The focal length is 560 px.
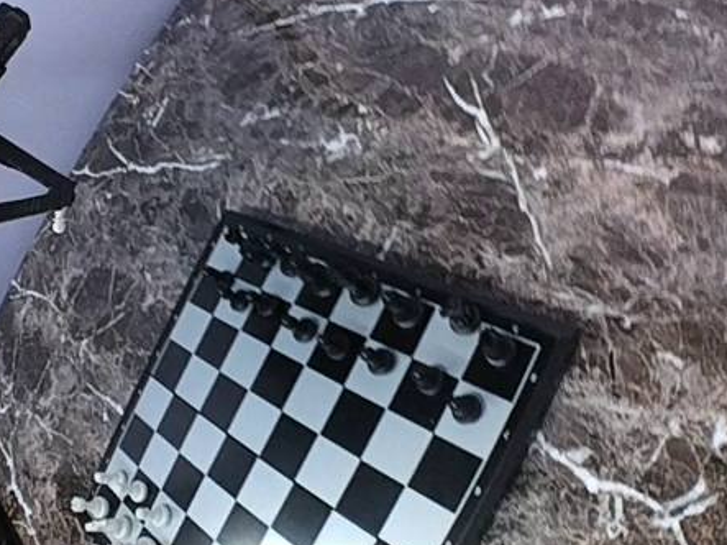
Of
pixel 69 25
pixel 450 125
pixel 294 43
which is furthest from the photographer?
pixel 69 25

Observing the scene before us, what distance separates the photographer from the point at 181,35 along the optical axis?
2.071 ft

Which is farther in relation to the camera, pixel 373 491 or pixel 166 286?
pixel 166 286

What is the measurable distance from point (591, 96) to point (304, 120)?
22.9cm

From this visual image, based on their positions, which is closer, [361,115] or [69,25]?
[361,115]

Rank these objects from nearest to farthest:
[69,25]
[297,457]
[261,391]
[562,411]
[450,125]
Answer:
1. [562,411]
2. [297,457]
3. [261,391]
4. [450,125]
5. [69,25]

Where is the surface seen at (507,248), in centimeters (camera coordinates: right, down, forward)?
(8.6, -1.4, 32.7)

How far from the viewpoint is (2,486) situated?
1.574ft

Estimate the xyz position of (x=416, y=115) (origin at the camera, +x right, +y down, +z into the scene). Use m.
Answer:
(0.039, -0.114, 0.399)

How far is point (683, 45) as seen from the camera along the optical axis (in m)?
0.317

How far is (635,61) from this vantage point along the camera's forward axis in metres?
0.330

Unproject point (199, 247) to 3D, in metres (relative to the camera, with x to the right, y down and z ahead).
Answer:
(-0.137, -0.022, 0.457)

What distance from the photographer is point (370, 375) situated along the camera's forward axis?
31.9 centimetres

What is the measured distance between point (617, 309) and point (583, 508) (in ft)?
0.344

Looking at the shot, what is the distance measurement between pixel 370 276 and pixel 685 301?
0.183 m

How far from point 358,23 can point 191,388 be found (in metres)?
0.341

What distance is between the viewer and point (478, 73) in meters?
0.388

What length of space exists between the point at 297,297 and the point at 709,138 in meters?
0.279

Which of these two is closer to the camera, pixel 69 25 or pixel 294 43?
pixel 294 43

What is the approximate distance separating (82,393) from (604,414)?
43.2cm

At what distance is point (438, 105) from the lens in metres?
0.393

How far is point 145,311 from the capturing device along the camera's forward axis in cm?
46.1

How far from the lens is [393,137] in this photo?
1.318ft
